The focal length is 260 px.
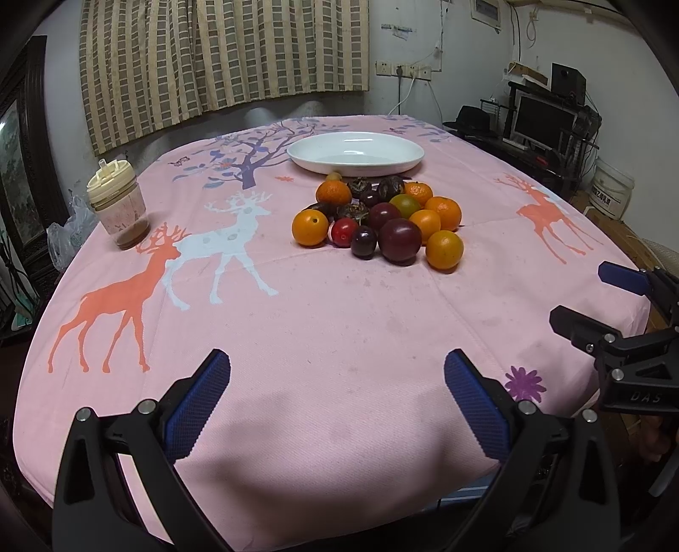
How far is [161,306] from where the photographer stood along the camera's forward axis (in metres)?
0.213

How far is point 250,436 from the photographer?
132 mm

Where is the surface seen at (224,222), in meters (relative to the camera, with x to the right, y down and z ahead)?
(-0.146, -0.075, 0.317)

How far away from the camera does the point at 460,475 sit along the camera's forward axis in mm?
104

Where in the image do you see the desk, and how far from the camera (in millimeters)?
[339, 339], 185 millimeters

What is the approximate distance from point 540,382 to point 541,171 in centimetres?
111.6

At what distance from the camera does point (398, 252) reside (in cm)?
22.9

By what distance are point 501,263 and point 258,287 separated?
24.6 cm

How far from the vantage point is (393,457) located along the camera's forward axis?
119 millimetres

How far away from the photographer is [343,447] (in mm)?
126

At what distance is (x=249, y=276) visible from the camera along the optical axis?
0.240m

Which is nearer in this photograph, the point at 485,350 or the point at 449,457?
the point at 449,457

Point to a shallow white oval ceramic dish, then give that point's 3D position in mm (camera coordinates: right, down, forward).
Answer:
(356, 152), at (42, -264, 499)

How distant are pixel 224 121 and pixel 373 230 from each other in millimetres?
1185

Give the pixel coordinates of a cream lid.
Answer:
[112,181]

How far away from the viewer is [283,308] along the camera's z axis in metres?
0.210

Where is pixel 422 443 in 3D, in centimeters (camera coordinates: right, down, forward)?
(5.0, 9.4, 12.3)

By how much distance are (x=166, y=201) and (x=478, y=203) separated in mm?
522

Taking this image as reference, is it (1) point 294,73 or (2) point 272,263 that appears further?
(1) point 294,73

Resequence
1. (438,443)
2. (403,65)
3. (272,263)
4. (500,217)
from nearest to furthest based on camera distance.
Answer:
(438,443) < (272,263) < (500,217) < (403,65)
